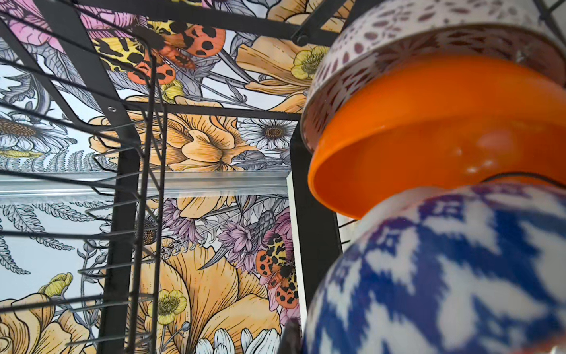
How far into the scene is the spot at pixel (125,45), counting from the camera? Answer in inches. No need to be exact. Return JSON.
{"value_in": 11}

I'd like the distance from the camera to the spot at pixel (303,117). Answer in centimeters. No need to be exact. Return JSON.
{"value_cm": 13}

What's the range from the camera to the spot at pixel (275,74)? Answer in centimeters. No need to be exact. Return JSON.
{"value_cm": 34}

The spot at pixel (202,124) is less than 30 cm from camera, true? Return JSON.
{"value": false}

